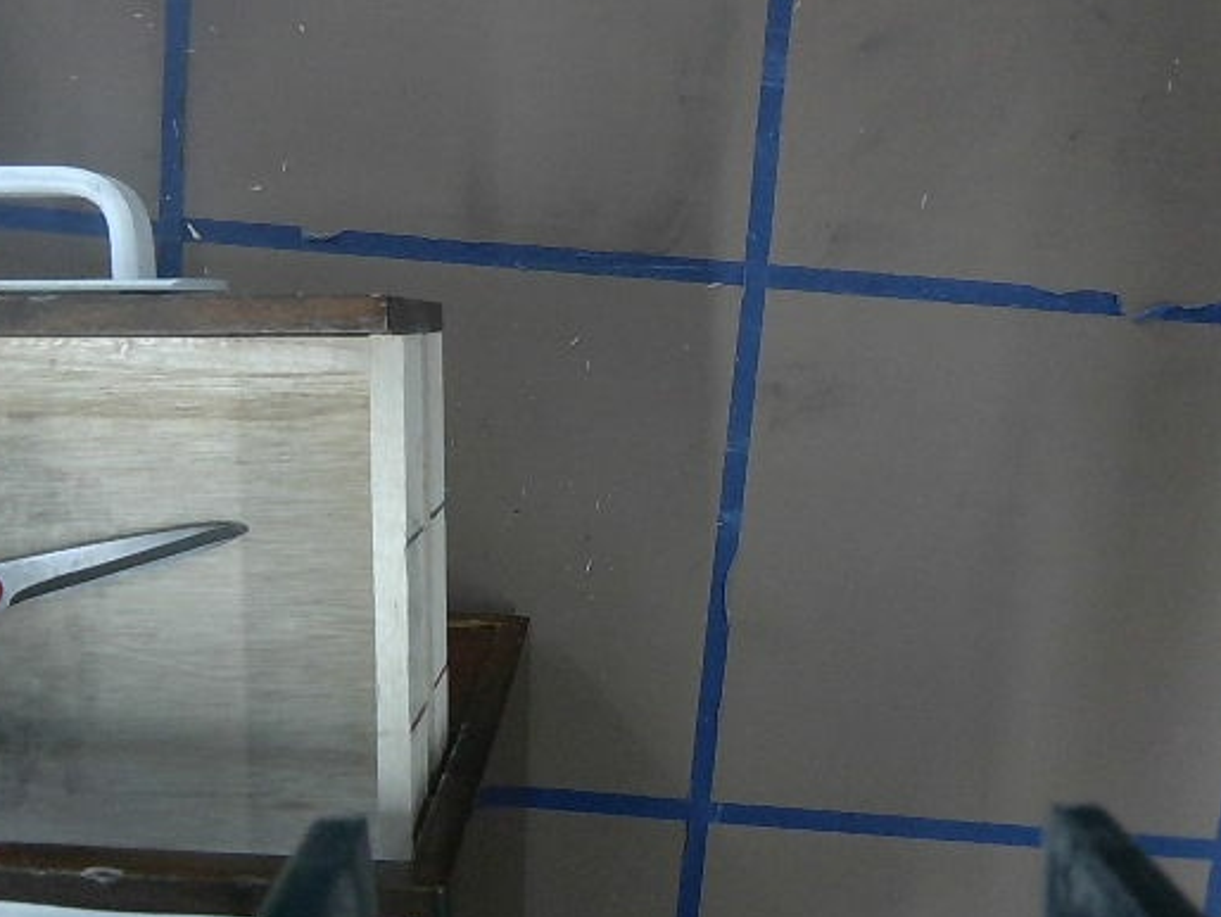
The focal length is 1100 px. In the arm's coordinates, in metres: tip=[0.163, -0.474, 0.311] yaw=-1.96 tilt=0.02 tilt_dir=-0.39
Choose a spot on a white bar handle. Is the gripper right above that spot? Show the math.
White bar handle: pixel (119, 210)
Spot straight below the gripper: (652, 516)
Offset right in the picture ≈ -0.215 m
Offset up in the picture ≈ 0.134 m
Picture right, in the arm's axes = (cos(yaw), sin(yaw)) = (cos(-1.96), sin(-1.96)) = (-0.379, -0.925)
Picture up, in the arm's axes = (-sin(yaw), cos(yaw)) = (0.925, -0.379)
Move = offset right × picture right + offset up × picture up = -0.215 × (-0.379, -0.925) + 0.134 × (0.925, -0.379) = (0.205, 0.148) m
New position = tip + move = (0.163, -0.474) + (0.205, 0.148) = (0.368, -0.326) m
Length of the move = √(0.205² + 0.148²) = 0.253 m
Lined up (within 0.02 m)? 0.253 ≥ 0.02, so no
